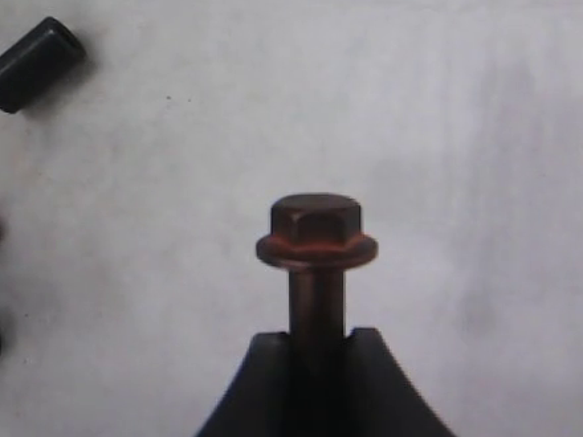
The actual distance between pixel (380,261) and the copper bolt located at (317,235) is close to 4.3 in.
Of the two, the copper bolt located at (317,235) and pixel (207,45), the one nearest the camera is the copper bolt located at (317,235).
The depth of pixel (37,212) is 8.9 in.
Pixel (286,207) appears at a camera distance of 3.9 in.
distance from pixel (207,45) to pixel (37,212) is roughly 3.2 in
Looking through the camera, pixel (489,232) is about 7.6 in away.
